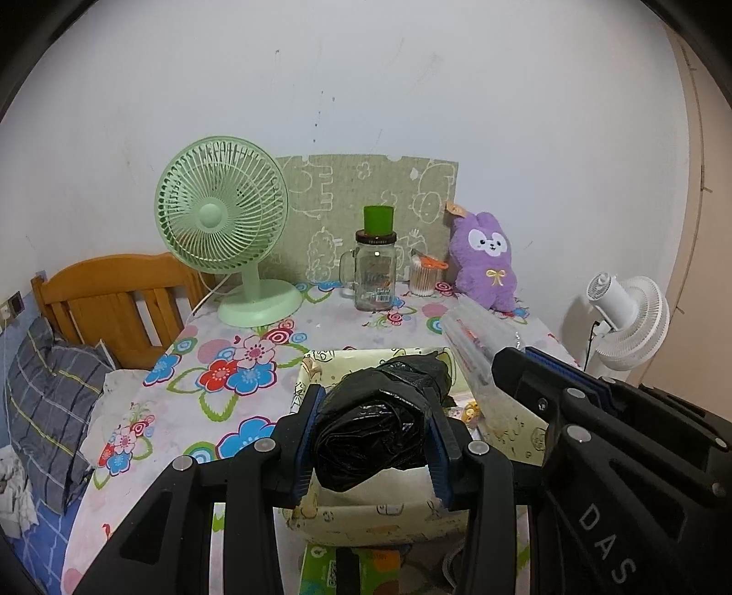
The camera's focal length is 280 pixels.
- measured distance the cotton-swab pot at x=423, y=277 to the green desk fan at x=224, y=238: 379 millimeters
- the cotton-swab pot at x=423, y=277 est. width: 66 millimeters
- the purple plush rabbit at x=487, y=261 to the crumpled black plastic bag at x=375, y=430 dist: 507 millimeters
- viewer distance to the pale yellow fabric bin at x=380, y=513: 130 millimeters
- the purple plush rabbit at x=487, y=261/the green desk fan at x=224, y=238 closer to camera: the green desk fan
